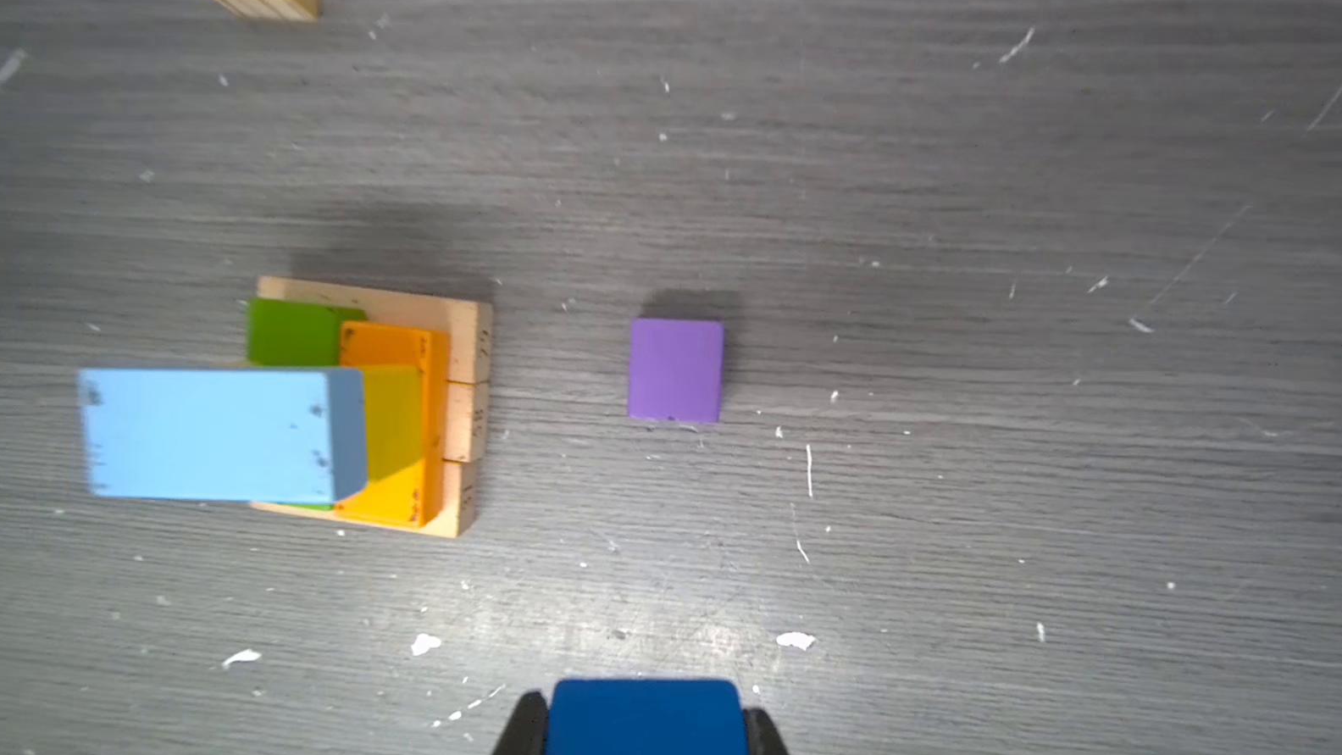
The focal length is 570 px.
Question: To guard the purple cube at (677, 350) against a sideways collision with the light-blue wooden brick at (191, 435), on which side of the purple cube at (677, 350) should a bumper go, left or right?
Answer: Left.

Question: Suppose the image is mirrored top-to-bottom; is the blue cube at (643, 741) then positioned lower in it than the purple cube at (677, 350)?
Answer: No.

Question: To have a horizontal scan of the image reach the purple cube at (677, 350) before the light-blue wooden brick at (191, 435), should it begin at the right or left edge?
Answer: Right.

Question: If the camera may only move in a straight line, which of the purple cube at (677, 350) or the blue cube at (643, 741) is the shorter trip to bump?
Answer: The blue cube.

